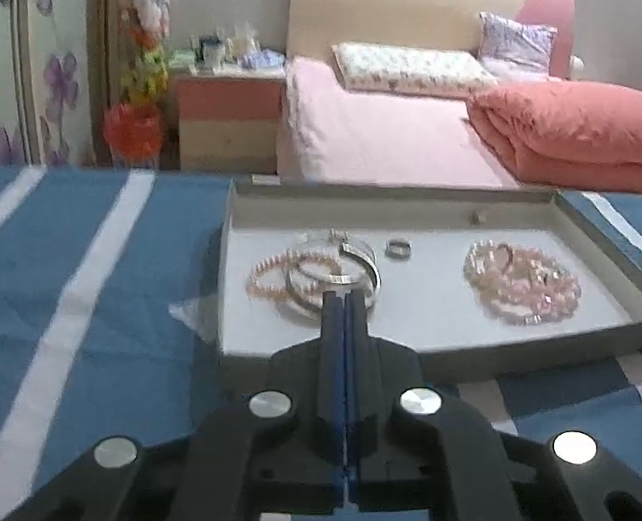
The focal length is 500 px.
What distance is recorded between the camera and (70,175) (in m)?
0.480

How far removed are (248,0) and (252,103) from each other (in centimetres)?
55.0

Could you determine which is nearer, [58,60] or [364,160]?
[364,160]

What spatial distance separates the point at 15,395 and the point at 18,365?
1.01 inches

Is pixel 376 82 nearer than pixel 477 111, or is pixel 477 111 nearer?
pixel 477 111

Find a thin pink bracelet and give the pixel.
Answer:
(276, 275)

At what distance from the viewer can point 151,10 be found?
184.0cm

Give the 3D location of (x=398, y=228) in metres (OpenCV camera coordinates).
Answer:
(0.070, -0.028, 0.445)

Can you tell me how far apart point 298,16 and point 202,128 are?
676 millimetres

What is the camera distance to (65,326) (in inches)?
11.90

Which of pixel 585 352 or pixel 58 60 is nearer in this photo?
pixel 585 352

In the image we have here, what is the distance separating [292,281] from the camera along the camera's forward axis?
35.8 centimetres

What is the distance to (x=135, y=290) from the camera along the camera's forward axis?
34.4 cm

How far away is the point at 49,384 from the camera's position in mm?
260

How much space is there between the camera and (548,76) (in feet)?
7.137

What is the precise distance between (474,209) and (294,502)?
1.405 ft

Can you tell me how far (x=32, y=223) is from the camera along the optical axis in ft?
1.297

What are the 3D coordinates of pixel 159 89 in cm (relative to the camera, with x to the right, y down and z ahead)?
(-71.9, -72.7, 200.1)
